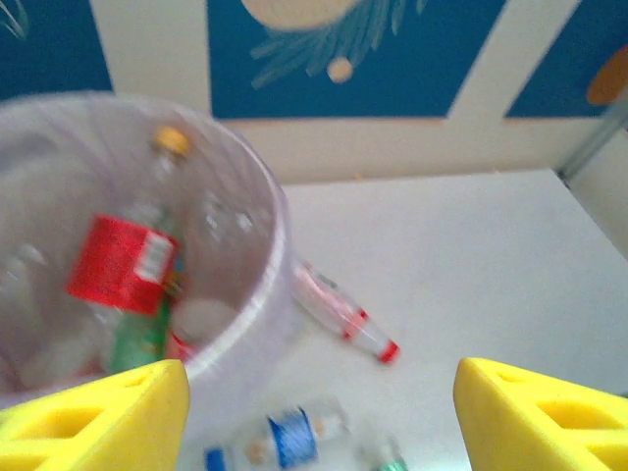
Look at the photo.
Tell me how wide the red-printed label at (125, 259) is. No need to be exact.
I'd estimate 7 centimeters.

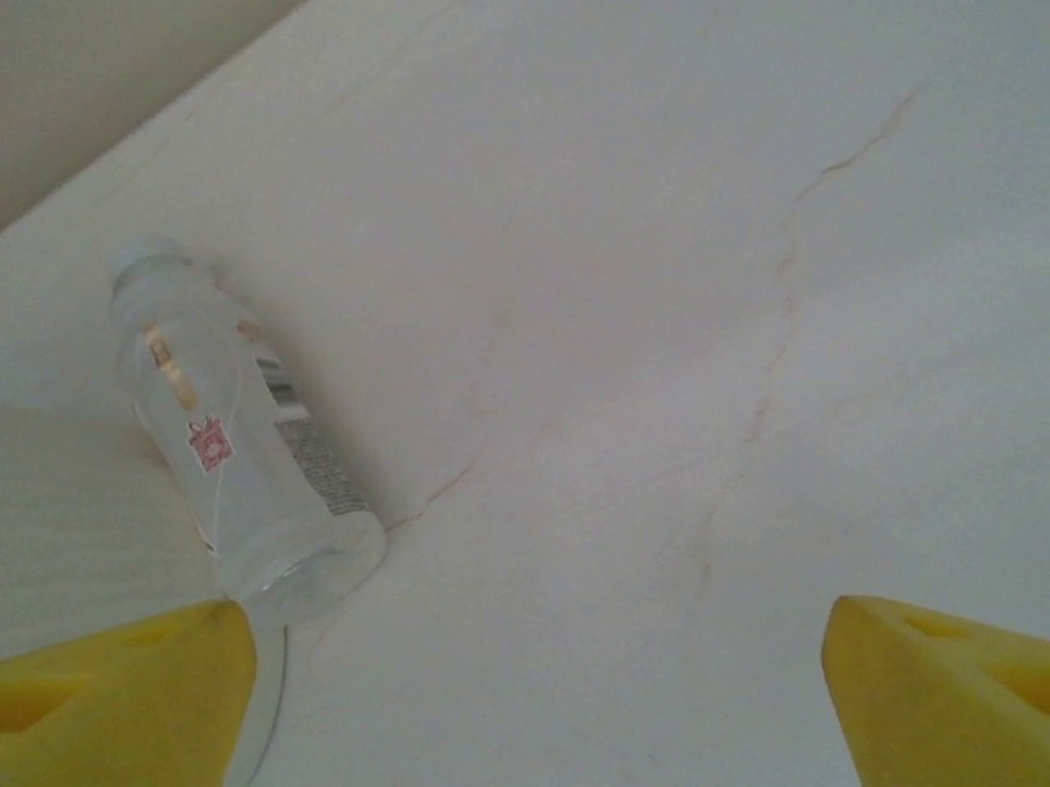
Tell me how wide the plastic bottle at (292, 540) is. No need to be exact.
I'd estimate 6 centimeters.

